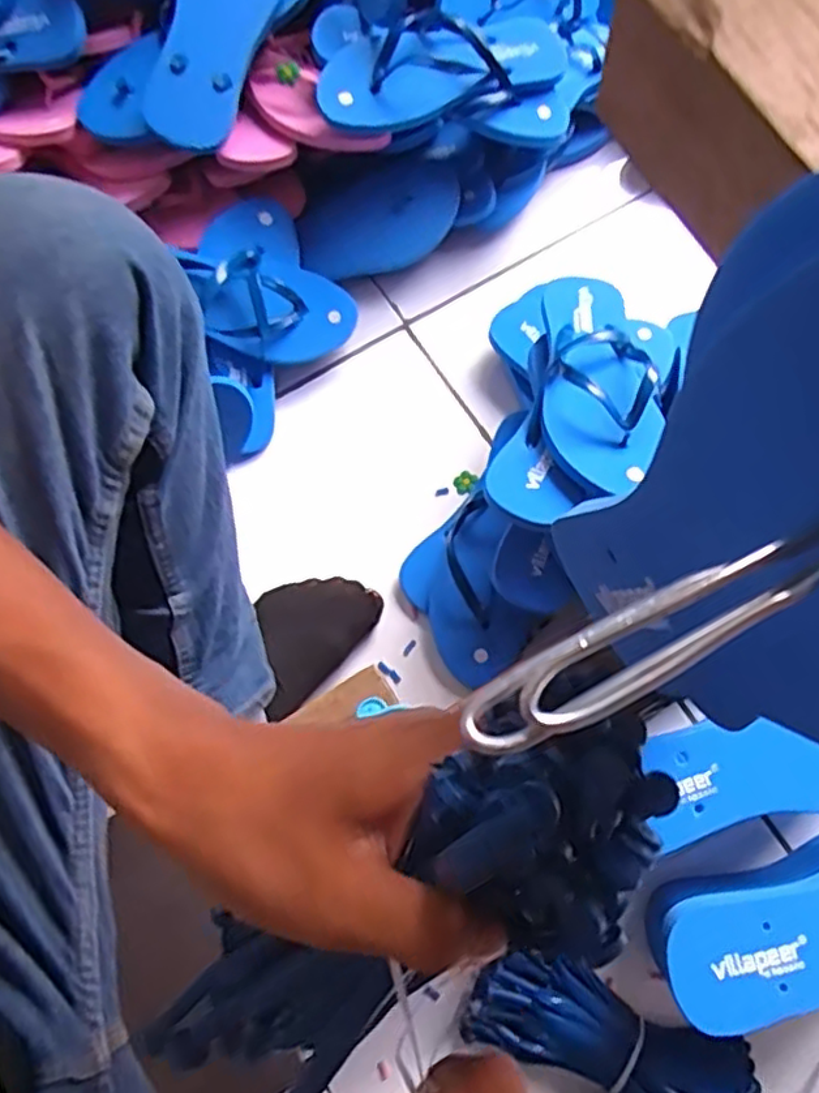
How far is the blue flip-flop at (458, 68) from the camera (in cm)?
69.1
